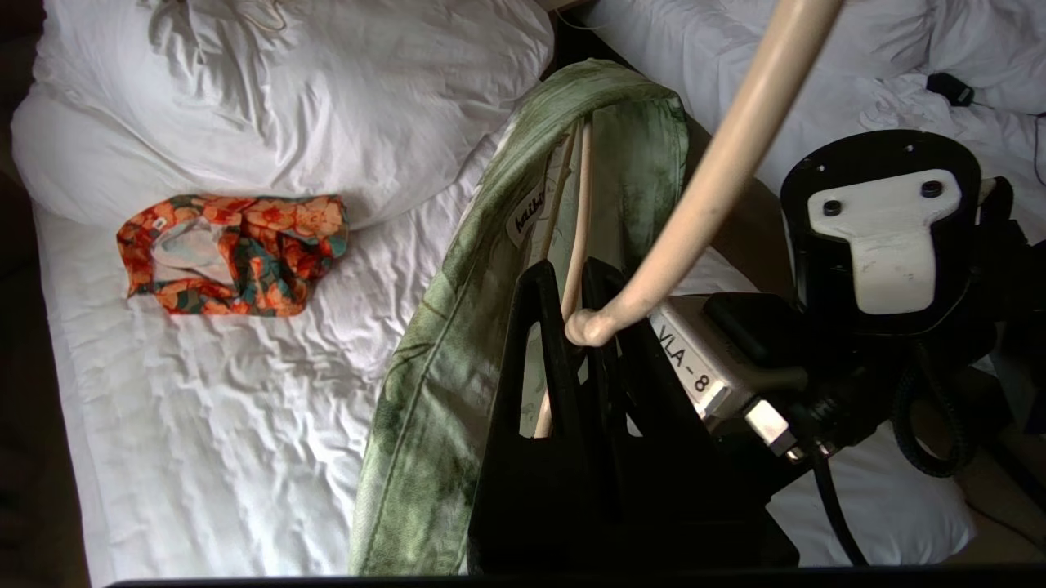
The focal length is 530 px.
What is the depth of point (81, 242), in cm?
114.3
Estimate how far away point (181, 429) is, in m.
0.888
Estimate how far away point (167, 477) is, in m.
0.841
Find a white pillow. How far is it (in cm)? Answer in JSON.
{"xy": [285, 99], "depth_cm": 96.7}
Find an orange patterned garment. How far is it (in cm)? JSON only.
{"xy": [237, 252], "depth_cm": 96.6}
